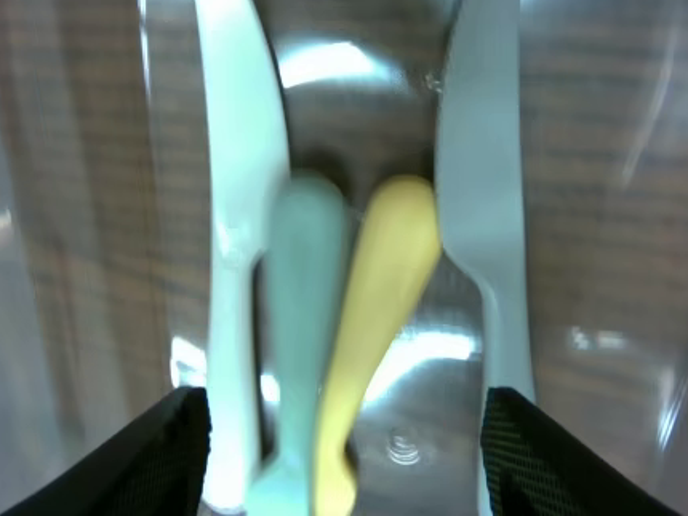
In the wrist camera view, aligning the jaws with the pale plastic utensil seen at (x=239, y=74) takes a move of 2.5 cm left and 5.1 cm up.
The gripper's remaining advance to be level with the pale plastic utensil seen at (x=239, y=74) is 6.6 cm.
